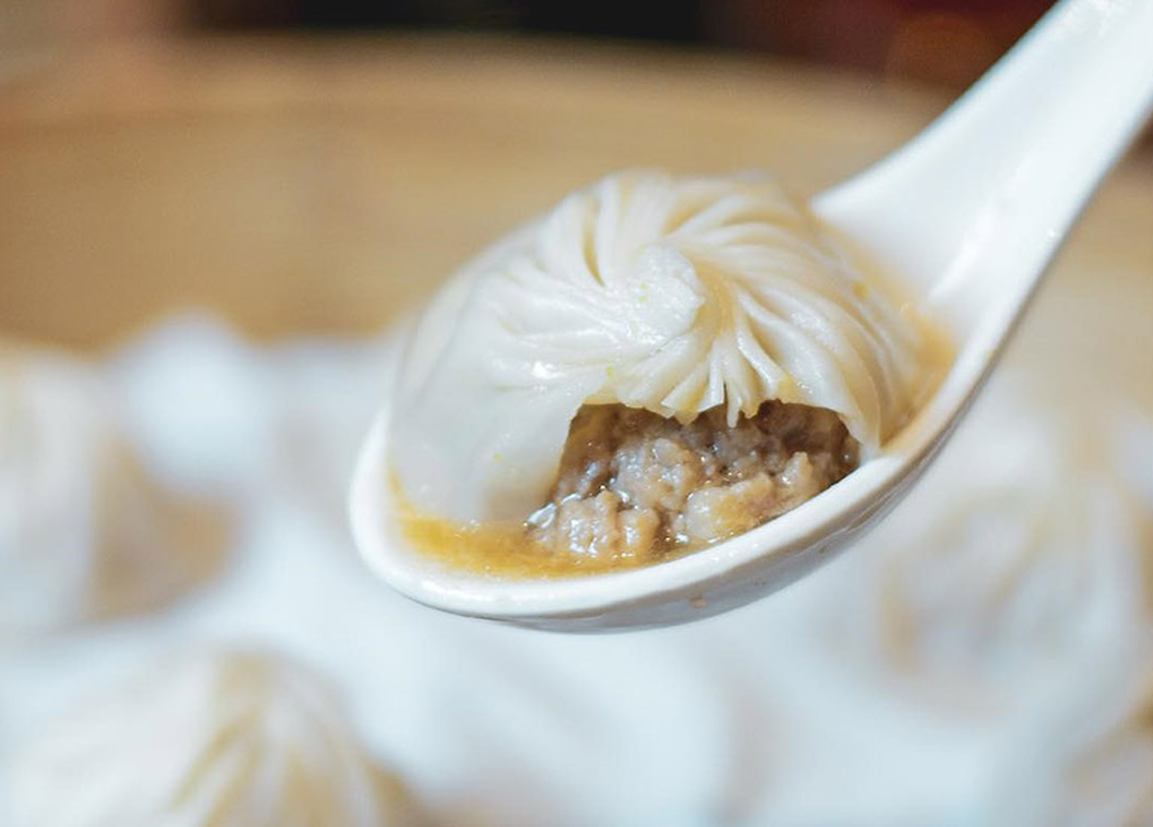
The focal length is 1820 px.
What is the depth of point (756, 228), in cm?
17.7
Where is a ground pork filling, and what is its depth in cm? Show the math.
Position in the image: (685, 477)
Edge pixels: (532, 516), (855, 441)
Span in pixels = √((855 − 532)² + (516 − 441)²) = 332 px
Physical span ≈ 3.1 cm
Depth = focal length × physical span / span in pixels = 1820 × 3.1 / 332 = 17.0 cm
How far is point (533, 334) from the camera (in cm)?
17.1
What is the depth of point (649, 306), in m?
0.17
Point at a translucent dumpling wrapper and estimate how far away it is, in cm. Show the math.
Position in the image: (637, 333)
Edge pixels: (394, 396), (875, 283)
Span in pixels = √((875 − 394)² + (396 − 283)²) = 494 px
Physical span ≈ 4.7 cm
Depth = focal length × physical span / span in pixels = 1820 × 4.7 / 494 = 17.3 cm
